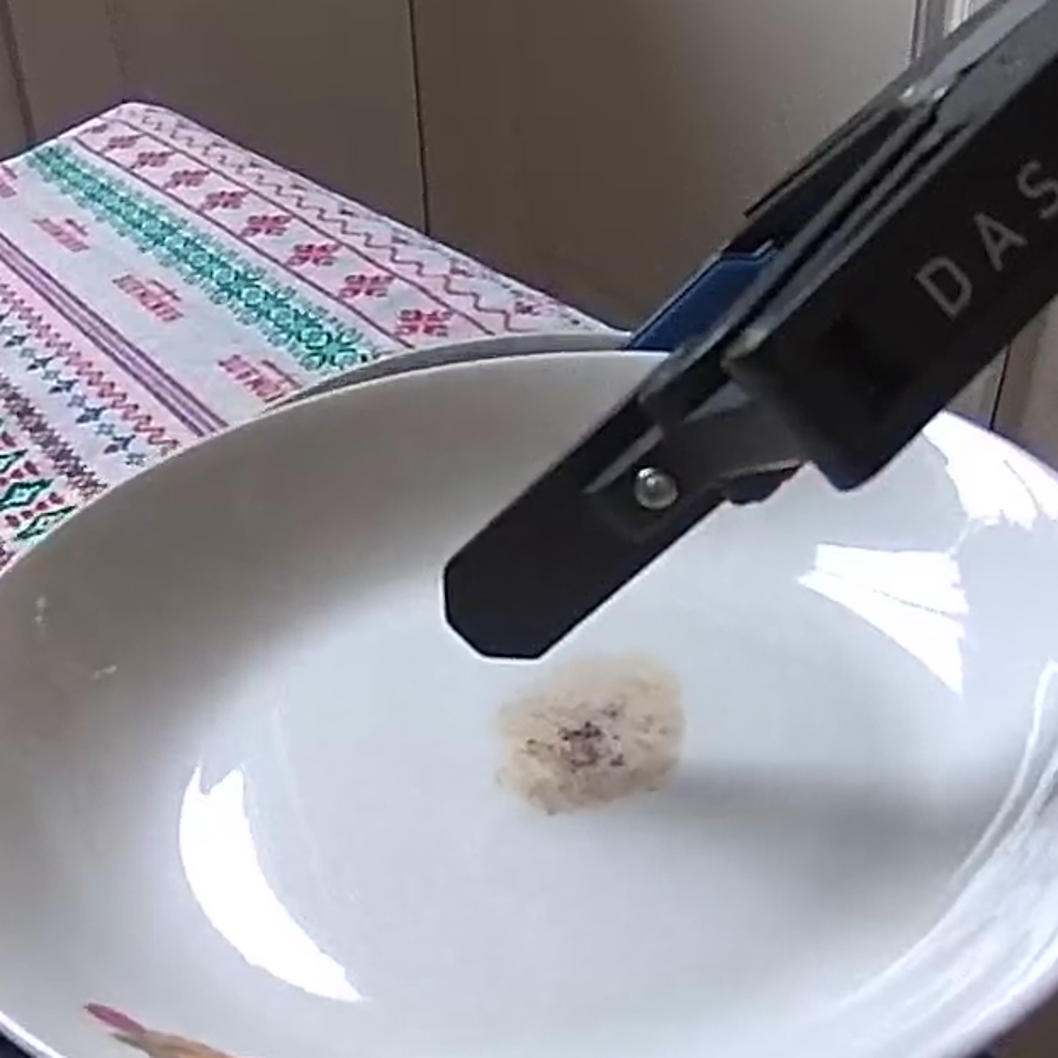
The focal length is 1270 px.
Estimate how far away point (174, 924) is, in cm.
15.1
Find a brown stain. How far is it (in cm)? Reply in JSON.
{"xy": [591, 732], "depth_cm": 17.4}
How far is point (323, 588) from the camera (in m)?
0.197
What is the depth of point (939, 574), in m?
0.171
